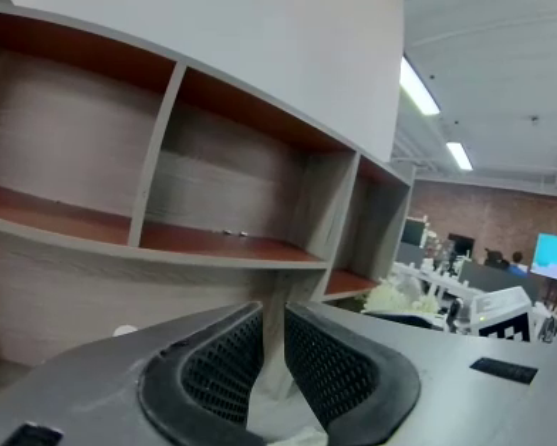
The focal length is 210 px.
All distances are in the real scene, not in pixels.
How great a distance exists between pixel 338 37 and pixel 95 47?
0.553m

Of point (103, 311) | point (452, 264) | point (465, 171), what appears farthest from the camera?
point (465, 171)

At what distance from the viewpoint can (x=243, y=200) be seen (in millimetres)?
403

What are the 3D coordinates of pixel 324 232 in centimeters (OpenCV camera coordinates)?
(8.6, 1.8, 40.0)

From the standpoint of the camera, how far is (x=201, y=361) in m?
0.067

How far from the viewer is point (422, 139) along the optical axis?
330.3cm

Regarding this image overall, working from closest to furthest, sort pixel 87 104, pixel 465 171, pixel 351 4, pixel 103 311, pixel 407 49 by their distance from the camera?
pixel 87 104 → pixel 103 311 → pixel 351 4 → pixel 407 49 → pixel 465 171

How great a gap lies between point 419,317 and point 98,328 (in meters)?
0.507

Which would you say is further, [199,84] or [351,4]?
[351,4]

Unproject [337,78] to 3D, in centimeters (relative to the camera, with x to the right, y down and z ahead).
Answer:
(15.4, -36.0, 46.2)

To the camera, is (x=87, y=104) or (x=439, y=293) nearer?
(x=87, y=104)

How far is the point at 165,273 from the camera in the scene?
1.127 feet

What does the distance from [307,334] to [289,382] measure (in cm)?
43.5

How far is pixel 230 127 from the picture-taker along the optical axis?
1.153ft

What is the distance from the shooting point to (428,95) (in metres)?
1.587

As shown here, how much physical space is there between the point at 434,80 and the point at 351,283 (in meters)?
2.686

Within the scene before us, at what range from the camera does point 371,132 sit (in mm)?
577

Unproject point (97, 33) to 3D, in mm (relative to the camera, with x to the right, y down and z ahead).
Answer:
(-177, -181, 120)

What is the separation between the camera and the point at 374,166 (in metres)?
0.426

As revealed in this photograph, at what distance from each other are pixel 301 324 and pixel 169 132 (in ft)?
1.088

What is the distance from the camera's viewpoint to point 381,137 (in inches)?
24.02

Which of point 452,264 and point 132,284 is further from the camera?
point 452,264

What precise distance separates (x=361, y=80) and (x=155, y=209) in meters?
0.614
